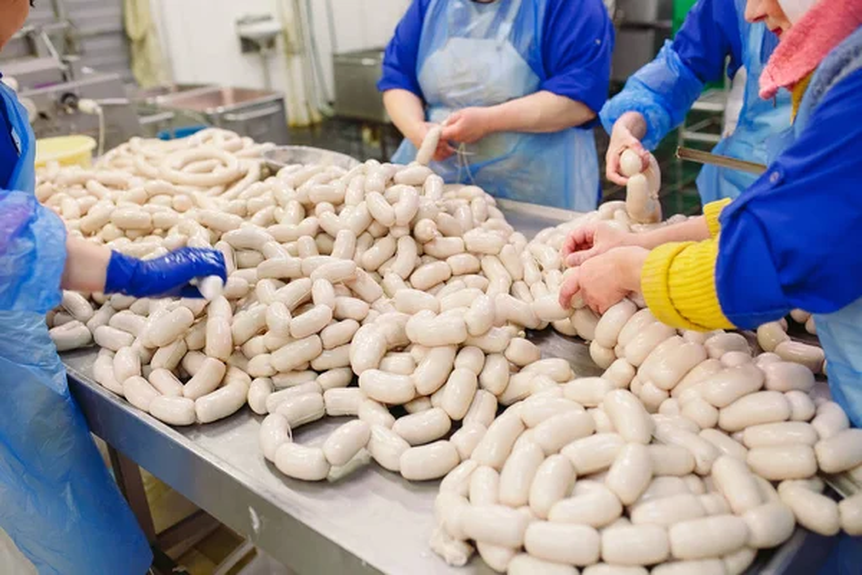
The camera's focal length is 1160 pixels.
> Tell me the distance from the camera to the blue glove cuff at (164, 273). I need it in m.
1.57 metres
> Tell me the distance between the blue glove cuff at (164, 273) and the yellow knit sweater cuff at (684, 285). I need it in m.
0.69 metres
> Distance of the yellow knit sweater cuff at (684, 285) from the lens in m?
1.46 metres
